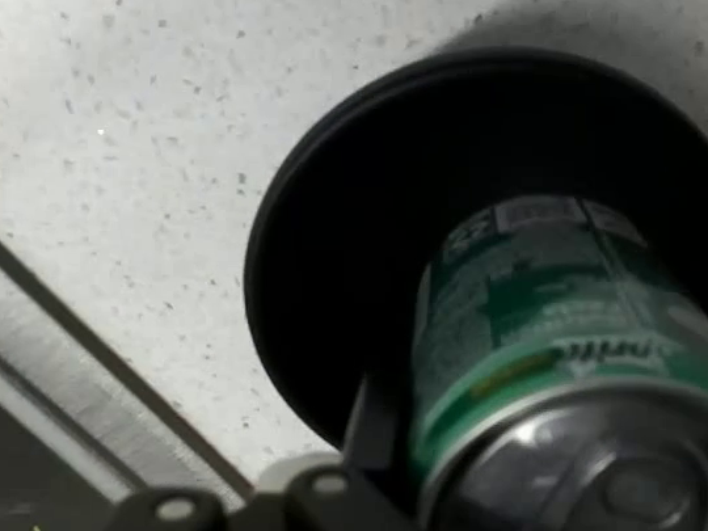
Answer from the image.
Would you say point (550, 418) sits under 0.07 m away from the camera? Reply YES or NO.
NO

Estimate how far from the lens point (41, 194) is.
about 0.290 m

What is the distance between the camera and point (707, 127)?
about 0.273 m

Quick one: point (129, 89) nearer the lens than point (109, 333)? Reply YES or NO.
YES

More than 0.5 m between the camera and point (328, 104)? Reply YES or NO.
NO

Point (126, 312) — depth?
about 0.310 m

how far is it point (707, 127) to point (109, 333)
about 0.194 m

